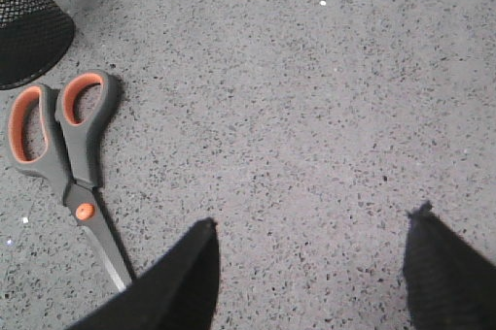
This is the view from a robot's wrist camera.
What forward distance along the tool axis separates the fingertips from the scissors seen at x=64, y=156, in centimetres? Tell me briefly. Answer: Still 17.6 centimeters.
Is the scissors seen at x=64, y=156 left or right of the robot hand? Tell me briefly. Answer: From what I can see, left.
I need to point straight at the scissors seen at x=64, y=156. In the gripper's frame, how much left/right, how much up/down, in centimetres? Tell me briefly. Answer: The gripper should go 15.4 centimeters left and 5.5 centimeters down.
